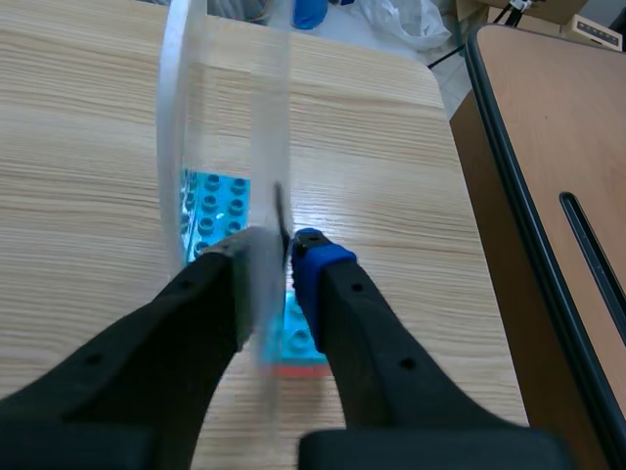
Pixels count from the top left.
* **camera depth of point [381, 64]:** 15.0 inches
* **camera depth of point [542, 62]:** 18.0 inches
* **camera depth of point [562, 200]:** 12.9 inches
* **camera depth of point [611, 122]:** 16.9 inches
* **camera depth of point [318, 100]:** 13.2 inches
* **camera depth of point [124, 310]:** 8.3 inches
